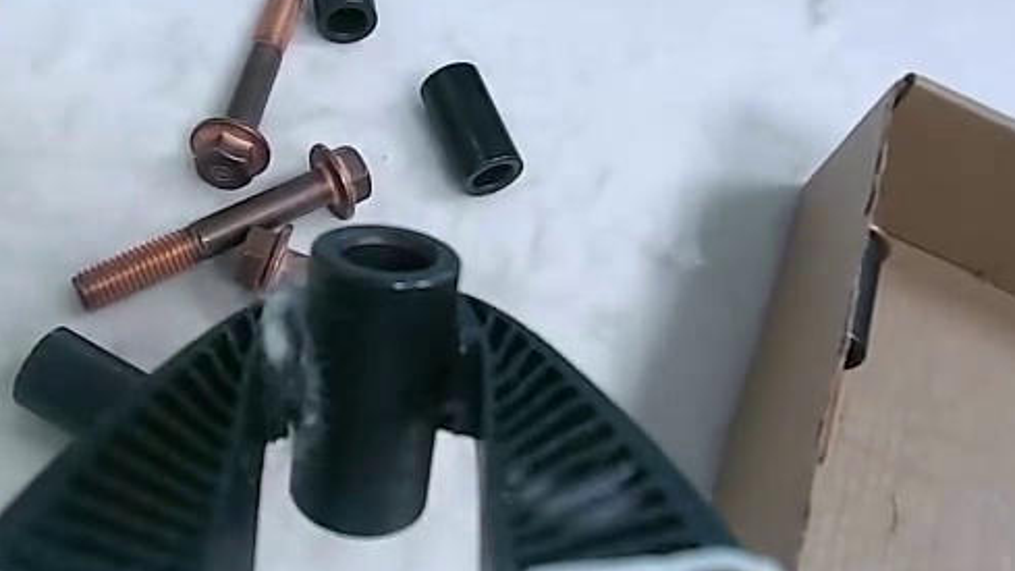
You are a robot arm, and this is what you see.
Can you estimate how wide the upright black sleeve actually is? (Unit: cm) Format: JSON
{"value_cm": 2.1}
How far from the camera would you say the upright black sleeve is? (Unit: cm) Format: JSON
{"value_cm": 12.1}
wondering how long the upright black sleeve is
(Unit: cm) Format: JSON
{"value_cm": 4.1}
